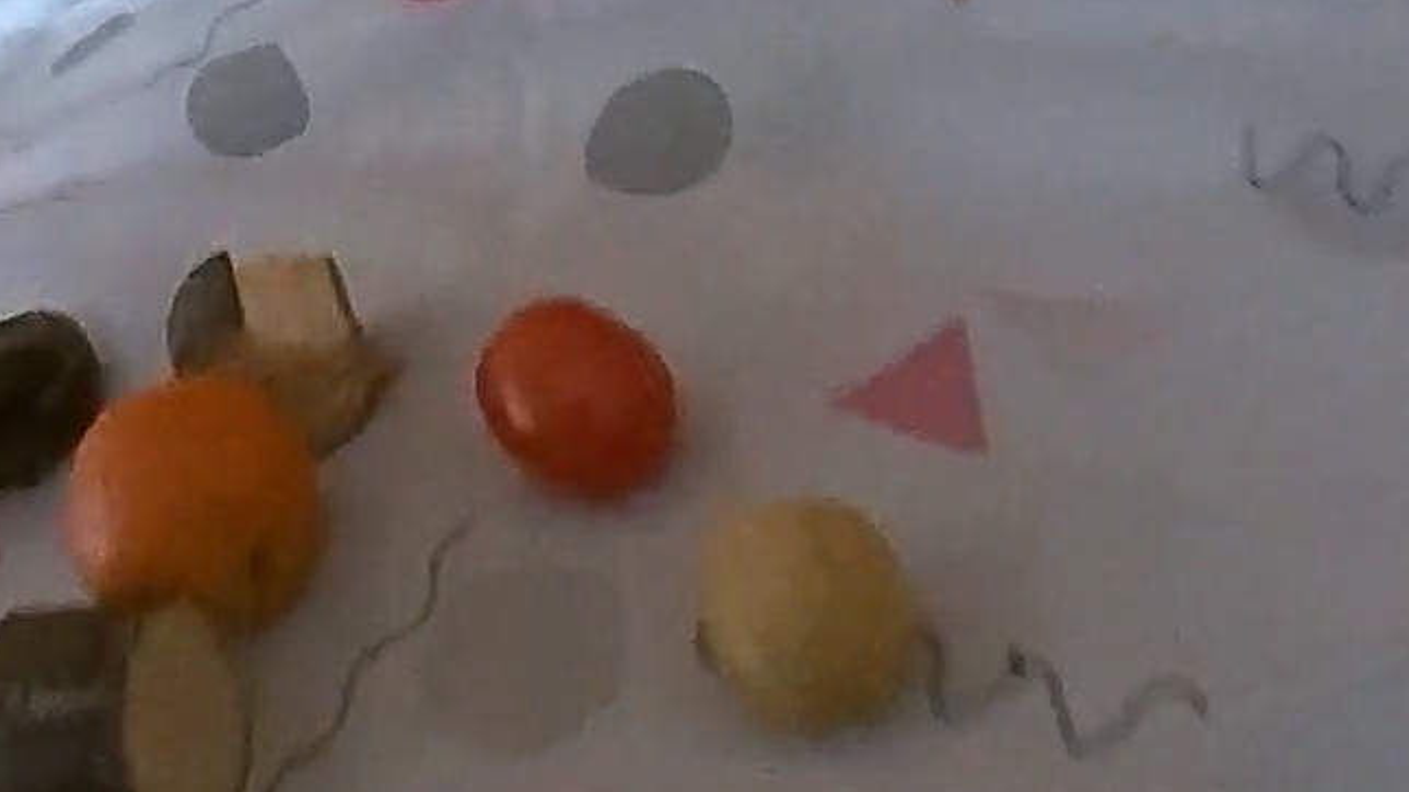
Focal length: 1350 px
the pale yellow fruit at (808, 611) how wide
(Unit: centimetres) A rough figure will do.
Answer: Around 3 cm.
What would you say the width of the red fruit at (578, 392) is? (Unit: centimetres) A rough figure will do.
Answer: Around 3 cm.
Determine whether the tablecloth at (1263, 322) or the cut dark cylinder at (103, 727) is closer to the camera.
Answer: The cut dark cylinder.
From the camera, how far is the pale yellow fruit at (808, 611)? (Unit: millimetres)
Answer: Around 156 mm.
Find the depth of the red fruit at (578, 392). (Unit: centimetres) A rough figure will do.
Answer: Around 19 cm.
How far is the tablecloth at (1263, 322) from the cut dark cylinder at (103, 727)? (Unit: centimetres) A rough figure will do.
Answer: Around 17 cm.
